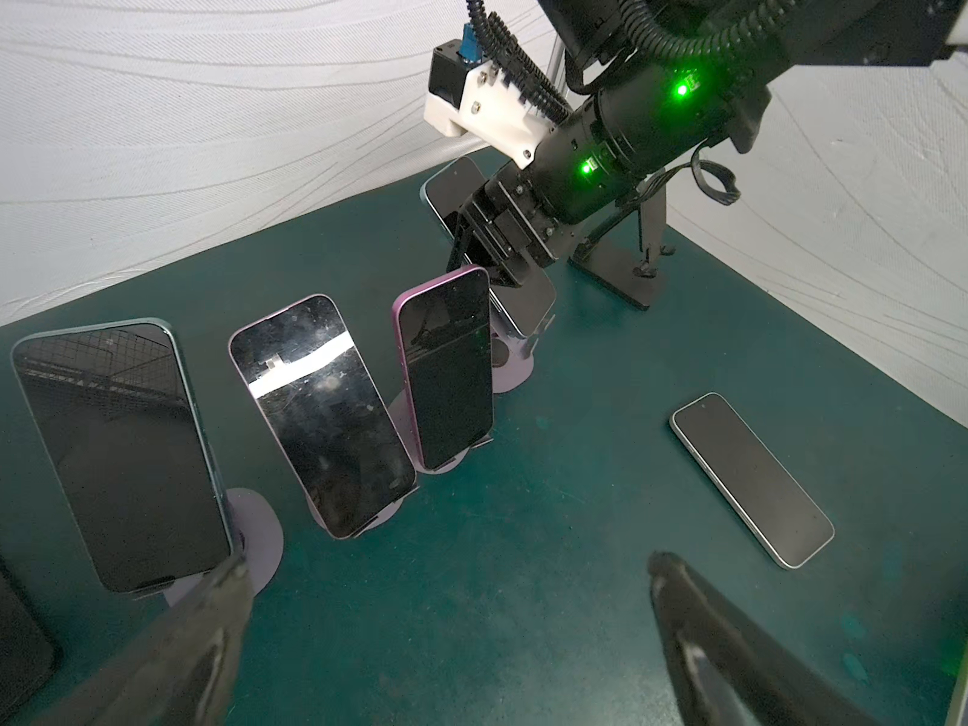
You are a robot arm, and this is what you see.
Excluding the object nearer the left edge of the view, which one remains, the black-screened pale-edged phone at x=789, y=525 or the pink phone at x=438, y=311? The black-screened pale-edged phone.
Which is horizontally closer to the right edge of the image, the pink phone at x=438, y=311 or the black-screened pale-edged phone at x=789, y=525? The black-screened pale-edged phone.
